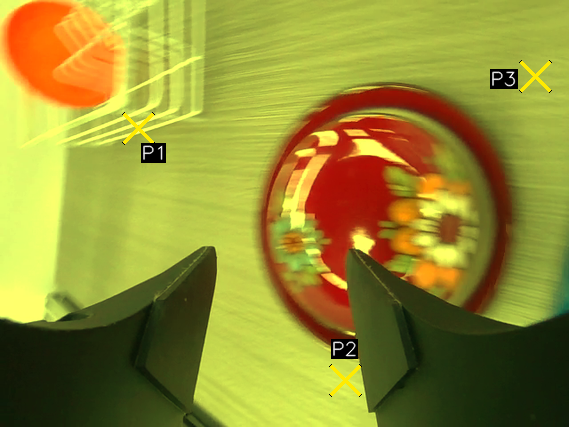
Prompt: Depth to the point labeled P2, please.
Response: Approximately 0.283 m

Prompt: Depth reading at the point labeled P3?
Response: Approximately 0.207 m

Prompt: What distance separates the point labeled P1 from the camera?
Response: Approximately 0.512 m

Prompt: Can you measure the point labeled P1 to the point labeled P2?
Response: Approximately 0.439 m

